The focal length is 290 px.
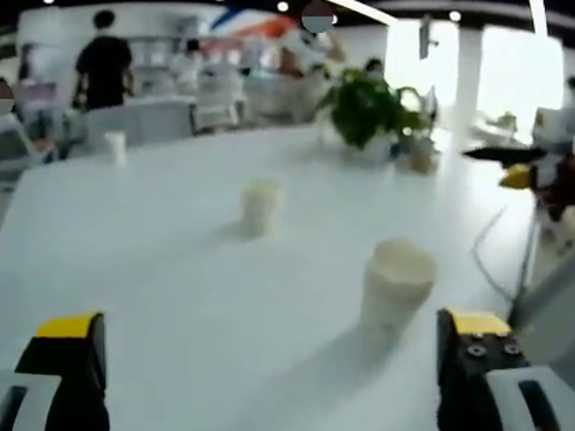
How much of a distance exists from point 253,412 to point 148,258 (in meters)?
0.307

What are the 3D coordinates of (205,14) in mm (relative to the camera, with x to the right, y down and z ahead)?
(-1704, -4317, 5043)

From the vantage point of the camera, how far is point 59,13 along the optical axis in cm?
308.4

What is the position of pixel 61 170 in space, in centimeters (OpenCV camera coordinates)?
(-80.3, -14.4, 80.6)

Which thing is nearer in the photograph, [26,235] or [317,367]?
[317,367]

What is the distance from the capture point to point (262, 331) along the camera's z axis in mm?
332

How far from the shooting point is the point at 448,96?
507.1 centimetres

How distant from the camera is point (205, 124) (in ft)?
4.235

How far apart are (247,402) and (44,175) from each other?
100.7 centimetres

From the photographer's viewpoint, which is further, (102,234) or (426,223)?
(426,223)

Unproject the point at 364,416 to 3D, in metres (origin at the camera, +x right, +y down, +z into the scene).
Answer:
(0.079, 0.197, 0.230)

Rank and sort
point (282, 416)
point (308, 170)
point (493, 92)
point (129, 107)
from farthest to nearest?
1. point (493, 92)
2. point (129, 107)
3. point (308, 170)
4. point (282, 416)

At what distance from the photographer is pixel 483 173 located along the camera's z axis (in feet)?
3.367

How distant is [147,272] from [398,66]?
6.924 metres

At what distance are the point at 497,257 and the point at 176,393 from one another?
1.936 feet

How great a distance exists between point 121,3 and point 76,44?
1.208 meters

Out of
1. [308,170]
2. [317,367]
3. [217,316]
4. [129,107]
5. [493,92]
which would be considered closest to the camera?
[317,367]

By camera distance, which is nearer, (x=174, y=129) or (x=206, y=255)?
(x=206, y=255)

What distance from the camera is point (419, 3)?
173.04 inches

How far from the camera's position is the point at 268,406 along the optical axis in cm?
24.0

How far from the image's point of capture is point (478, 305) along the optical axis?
366mm

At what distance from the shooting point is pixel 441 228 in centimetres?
58.7

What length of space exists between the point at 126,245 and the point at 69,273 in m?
0.124
